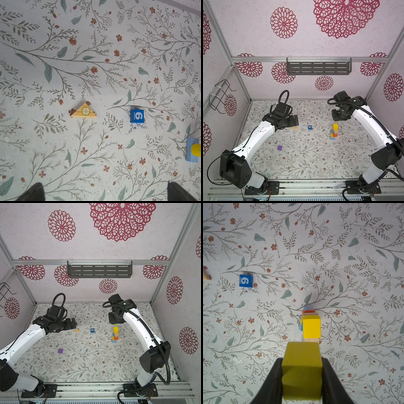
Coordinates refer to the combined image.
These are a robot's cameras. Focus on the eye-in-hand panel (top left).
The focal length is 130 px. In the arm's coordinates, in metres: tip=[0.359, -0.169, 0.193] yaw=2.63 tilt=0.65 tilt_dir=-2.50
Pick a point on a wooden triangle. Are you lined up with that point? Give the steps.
Wooden triangle: at (83, 111)
Spot straight below the gripper: (79, 152)
Error right in the picture ≈ 0.006 m
Error up in the picture ≈ 0.080 m
Picture right, in the arm's axes = (cos(yaw), sin(yaw)) = (cos(2.63), sin(2.63)) = (-0.872, 0.490)
Picture up, in the arm's axes = (-sin(yaw), cos(yaw)) = (-0.490, -0.872)
Move = error right × picture right + error up × picture up = 0.006 × (-0.872, 0.490) + 0.080 × (-0.490, -0.872) = (-0.044, -0.067) m
New position = tip + move = (0.359, -0.169) + (-0.044, -0.067) = (0.315, -0.236) m
Length of the move = √((-0.044)² + (-0.067)²) = 0.080 m
Lined up (within 0.02 m)? 0.080 ≥ 0.02, so no
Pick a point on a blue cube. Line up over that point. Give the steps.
Blue cube: at (137, 116)
Spot straight below the gripper: (79, 152)
Error right in the picture ≈ 0.131 m
Error up in the picture ≈ 0.075 m
Picture right, in the arm's axes = (cos(yaw), sin(yaw)) = (cos(2.63), sin(2.63)) = (-0.872, 0.490)
Picture up, in the arm's axes = (-sin(yaw), cos(yaw)) = (-0.490, -0.872)
Move = error right × picture right + error up × picture up = 0.131 × (-0.872, 0.490) + 0.075 × (-0.490, -0.872) = (-0.151, -0.001) m
New position = tip + move = (0.359, -0.169) + (-0.151, -0.001) = (0.208, -0.170) m
Length of the move = √((-0.151)² + (-0.001)²) = 0.151 m
Lined up already (within 0.02 m)? 0.151 ≥ 0.02, so no
